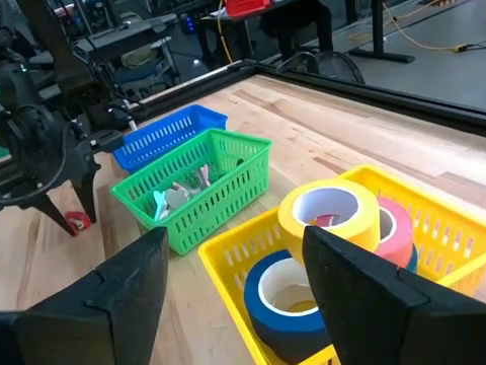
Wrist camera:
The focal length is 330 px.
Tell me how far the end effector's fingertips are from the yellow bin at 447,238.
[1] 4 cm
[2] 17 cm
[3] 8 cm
2
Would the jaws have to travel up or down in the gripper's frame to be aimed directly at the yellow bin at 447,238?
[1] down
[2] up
1
